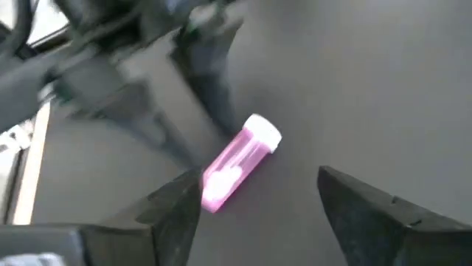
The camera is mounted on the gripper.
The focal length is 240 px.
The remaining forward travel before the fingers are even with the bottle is 48 mm.
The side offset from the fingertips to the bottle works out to 9 mm to the left.
